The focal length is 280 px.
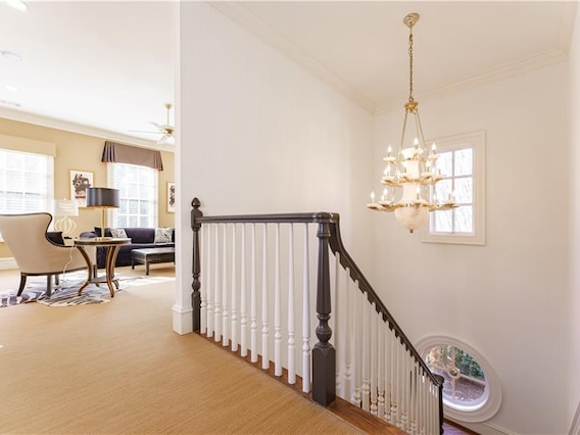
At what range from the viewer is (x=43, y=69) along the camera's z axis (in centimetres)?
386

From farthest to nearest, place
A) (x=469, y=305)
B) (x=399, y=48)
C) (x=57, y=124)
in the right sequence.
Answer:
(x=57, y=124) → (x=469, y=305) → (x=399, y=48)

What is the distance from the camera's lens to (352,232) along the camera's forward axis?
424cm

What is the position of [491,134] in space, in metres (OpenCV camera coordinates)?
(2.67, -1.10, 3.66)

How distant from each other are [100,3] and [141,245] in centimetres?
447

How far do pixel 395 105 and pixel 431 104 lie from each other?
1.75ft

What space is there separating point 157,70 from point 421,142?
3969mm

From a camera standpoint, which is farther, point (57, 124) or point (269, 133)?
point (57, 124)

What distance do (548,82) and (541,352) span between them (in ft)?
10.5

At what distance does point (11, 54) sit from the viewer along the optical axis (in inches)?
137

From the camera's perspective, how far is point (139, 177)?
276 inches

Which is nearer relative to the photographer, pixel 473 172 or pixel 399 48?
pixel 399 48

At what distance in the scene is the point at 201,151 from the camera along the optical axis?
228cm

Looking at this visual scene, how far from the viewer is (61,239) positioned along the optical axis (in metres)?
4.10

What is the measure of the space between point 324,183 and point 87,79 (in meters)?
3.79

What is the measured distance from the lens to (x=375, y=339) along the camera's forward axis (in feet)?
6.34

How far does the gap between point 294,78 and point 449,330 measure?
396 centimetres

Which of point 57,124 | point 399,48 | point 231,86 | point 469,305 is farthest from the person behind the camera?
point 57,124

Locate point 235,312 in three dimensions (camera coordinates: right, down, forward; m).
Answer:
(-0.37, 0.64, 1.86)

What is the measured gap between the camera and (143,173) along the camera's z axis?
7093 mm

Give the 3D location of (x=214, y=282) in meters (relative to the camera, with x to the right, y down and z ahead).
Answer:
(-0.55, 0.47, 2.03)

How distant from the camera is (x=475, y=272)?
3763mm

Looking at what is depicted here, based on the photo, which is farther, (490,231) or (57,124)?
(57,124)
